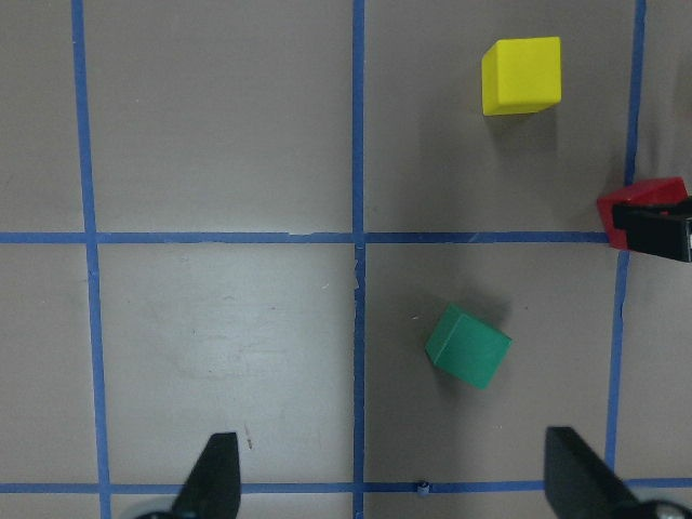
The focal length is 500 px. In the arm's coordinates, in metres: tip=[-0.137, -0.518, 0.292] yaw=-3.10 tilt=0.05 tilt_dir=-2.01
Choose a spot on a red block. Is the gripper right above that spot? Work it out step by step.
Red block: at (652, 191)
Spot straight below the gripper: (357, 302)
Gap right in the picture ≈ 0.236 m
Gap up in the picture ≈ 0.090 m
Picture right, in the arm's axes = (cos(yaw), sin(yaw)) = (cos(-3.10), sin(-3.10)) = (-0.999, -0.042)
Picture up, in the arm's axes = (-sin(yaw), cos(yaw)) = (0.042, -0.999)
Move = gap right × picture right + gap up × picture up = 0.236 × (-0.999, -0.042) + 0.090 × (0.042, -0.999) = (-0.232, -0.100) m
Goal = tip + move = (-0.137, -0.518) + (-0.232, -0.100) = (-0.369, -0.618) m
Distance to move = √((-0.232)² + (-0.100)²) = 0.253 m
Lined up (within 0.02 m)? 0.253 ≥ 0.02, so no
